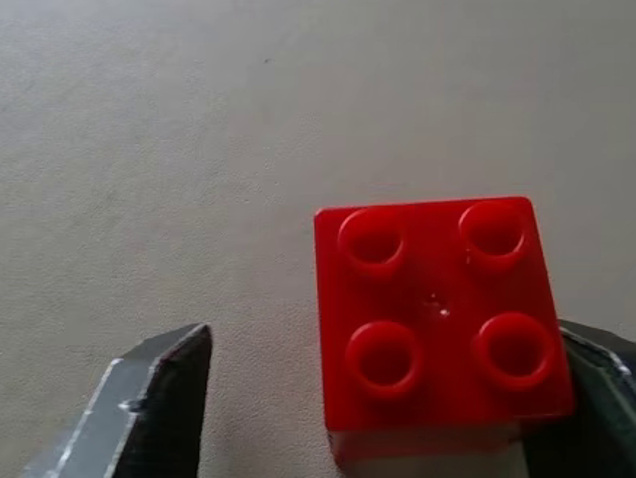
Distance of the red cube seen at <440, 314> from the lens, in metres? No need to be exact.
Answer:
About 0.08 m.
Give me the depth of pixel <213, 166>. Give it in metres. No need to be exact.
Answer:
Pixel <213, 166> sits about 0.13 m away.
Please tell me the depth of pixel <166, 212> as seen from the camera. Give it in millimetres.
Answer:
Estimated at 126 mm.
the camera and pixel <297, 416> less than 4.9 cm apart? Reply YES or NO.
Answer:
NO
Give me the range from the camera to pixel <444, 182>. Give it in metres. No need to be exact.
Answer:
Maybe 0.13 m.
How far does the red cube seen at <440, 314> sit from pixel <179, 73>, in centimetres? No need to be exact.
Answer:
Around 10 cm, point to point.
